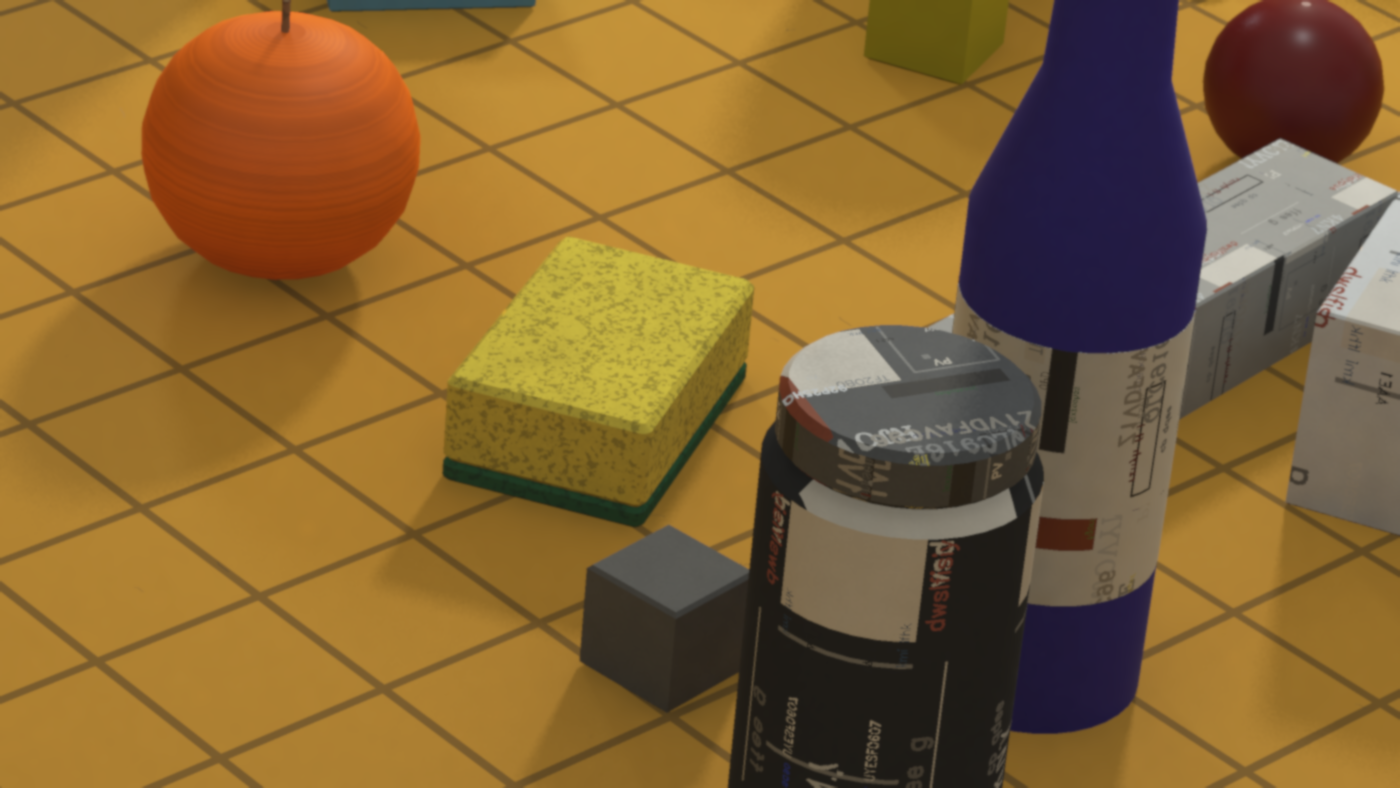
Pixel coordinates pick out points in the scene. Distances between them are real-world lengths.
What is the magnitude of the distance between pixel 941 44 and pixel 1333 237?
18.8cm

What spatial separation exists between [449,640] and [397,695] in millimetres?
29

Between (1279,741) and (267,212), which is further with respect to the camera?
(267,212)

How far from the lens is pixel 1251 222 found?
4.647 ft

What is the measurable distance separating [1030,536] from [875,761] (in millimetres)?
64

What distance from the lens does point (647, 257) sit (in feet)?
4.537

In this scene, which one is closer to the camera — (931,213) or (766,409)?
(766,409)

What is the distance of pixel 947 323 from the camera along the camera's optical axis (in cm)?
135.2

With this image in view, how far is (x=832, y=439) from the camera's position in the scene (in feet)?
3.548

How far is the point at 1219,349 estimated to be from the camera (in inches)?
54.83

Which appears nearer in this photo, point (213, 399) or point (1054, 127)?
point (1054, 127)

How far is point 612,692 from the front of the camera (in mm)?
1252

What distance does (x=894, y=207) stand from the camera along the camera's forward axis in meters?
1.489

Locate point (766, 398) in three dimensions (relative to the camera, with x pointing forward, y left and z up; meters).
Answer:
(1.385, -0.019, -0.001)

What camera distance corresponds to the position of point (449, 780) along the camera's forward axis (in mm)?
1213

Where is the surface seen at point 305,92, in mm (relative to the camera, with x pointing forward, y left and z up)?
(1377, 113, 86)

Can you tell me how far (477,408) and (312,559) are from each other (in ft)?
0.209
